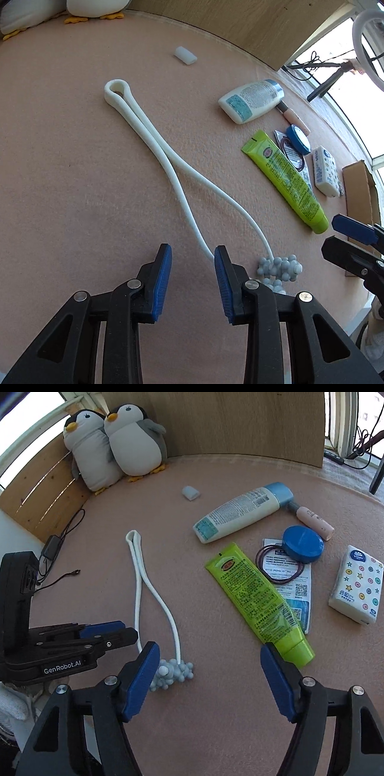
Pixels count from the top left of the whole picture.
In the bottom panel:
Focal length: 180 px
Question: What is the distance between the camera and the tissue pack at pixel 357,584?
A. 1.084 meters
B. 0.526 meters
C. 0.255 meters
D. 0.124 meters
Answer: D. 0.124 meters

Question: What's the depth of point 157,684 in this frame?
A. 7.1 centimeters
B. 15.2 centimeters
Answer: B. 15.2 centimeters

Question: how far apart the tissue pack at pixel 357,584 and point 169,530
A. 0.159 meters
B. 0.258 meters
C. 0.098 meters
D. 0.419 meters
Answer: B. 0.258 meters

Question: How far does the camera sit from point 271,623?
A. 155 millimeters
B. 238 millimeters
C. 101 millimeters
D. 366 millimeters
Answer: A. 155 millimeters

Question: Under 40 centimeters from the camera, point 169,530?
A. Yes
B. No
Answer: A. Yes

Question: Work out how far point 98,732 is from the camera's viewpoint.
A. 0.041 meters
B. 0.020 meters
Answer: A. 0.041 meters

